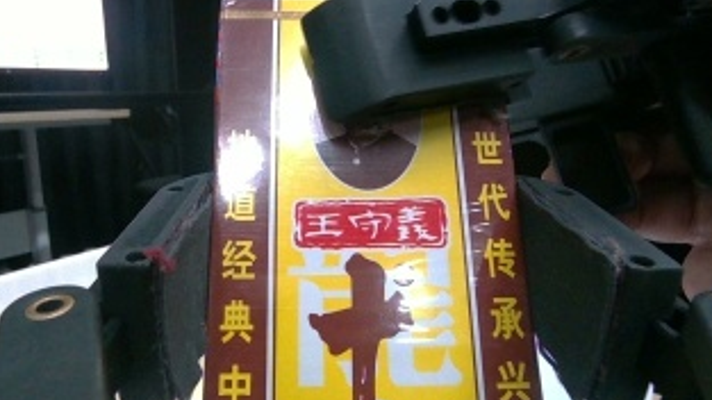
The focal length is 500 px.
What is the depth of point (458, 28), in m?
0.088
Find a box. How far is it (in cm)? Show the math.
Pixel: (369, 360)
Endpoints: (212, 232), (517, 232)
Size in the image = 517 − 212 = 305 px
Real size ≈ 5.2 cm
Distance = focal length × real size / size in the image = 500 × 5.2 / 305 = 8.5 cm
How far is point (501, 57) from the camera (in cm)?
9.3
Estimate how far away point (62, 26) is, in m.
1.638
